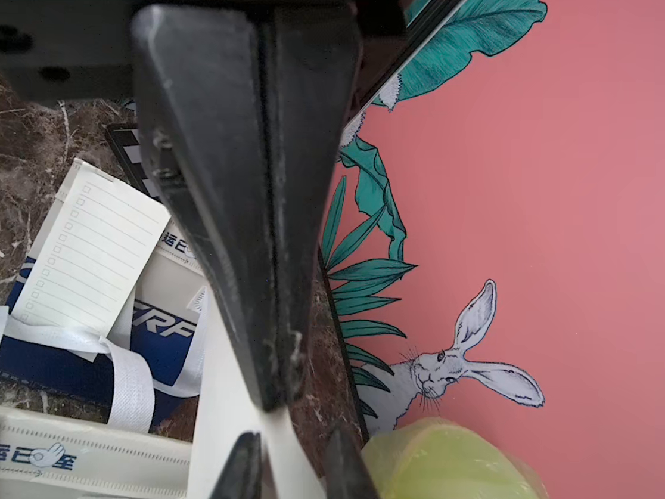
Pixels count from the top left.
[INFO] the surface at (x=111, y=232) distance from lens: 28.3 cm
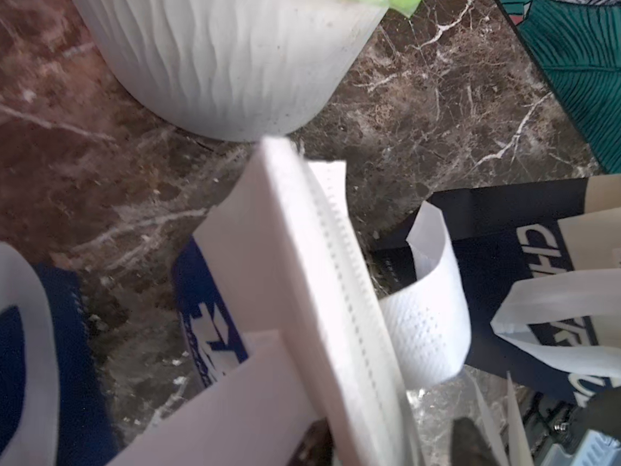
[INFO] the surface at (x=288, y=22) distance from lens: 20.0 cm
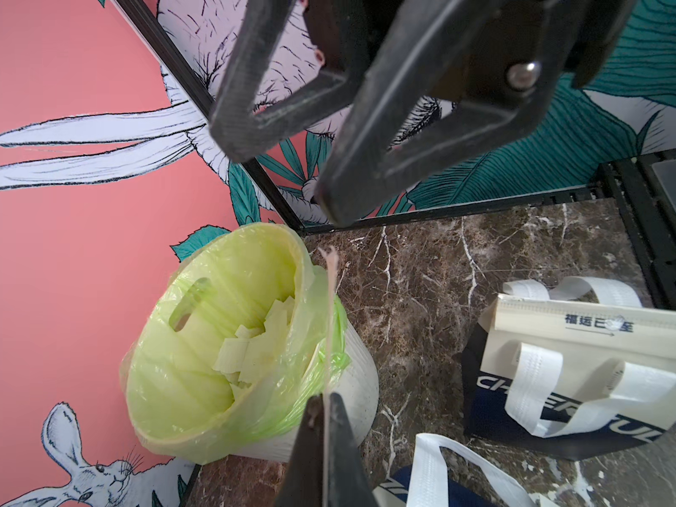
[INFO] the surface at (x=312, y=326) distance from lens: 28.4 cm
